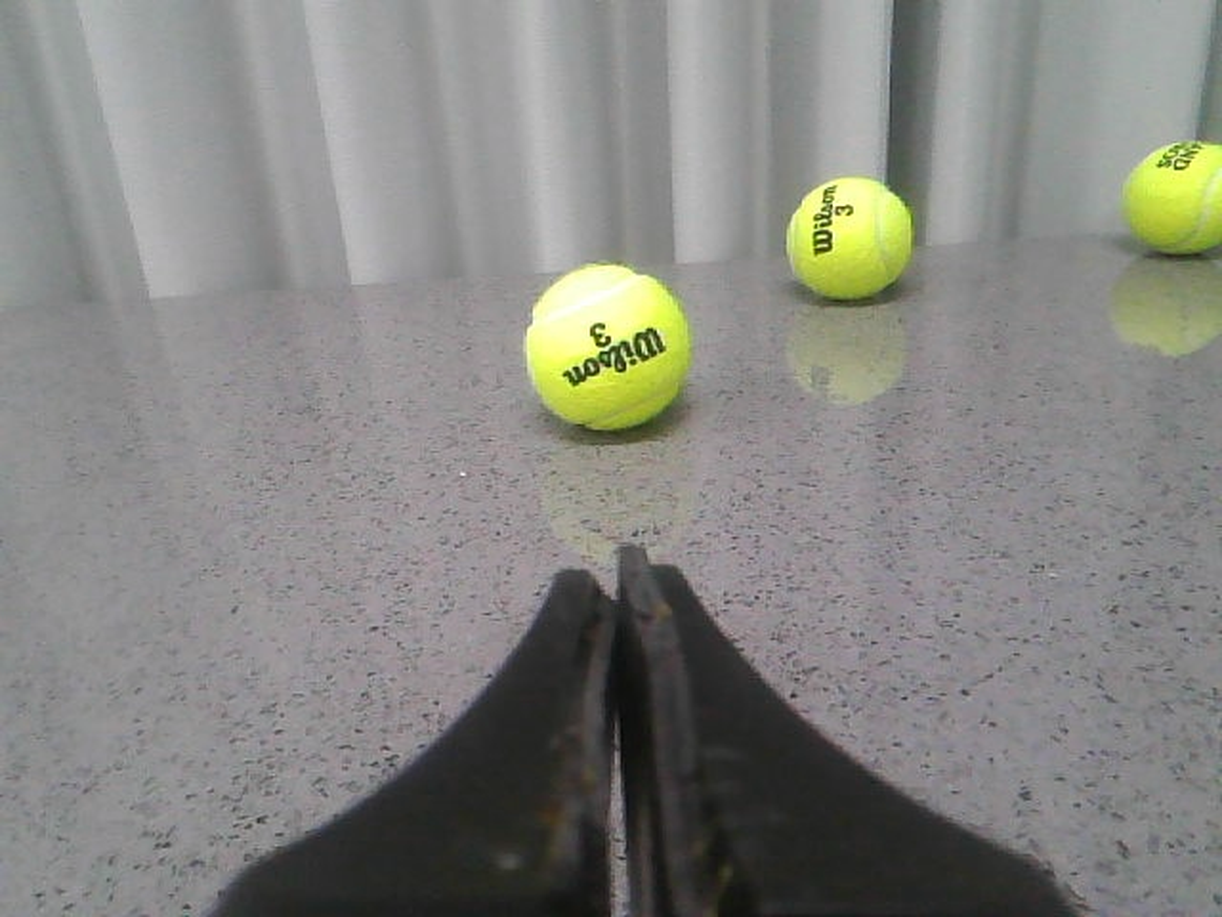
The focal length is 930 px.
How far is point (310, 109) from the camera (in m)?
0.612
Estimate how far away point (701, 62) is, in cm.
60.1
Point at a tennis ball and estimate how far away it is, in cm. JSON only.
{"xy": [608, 339], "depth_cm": 35.5}
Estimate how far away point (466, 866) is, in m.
0.060
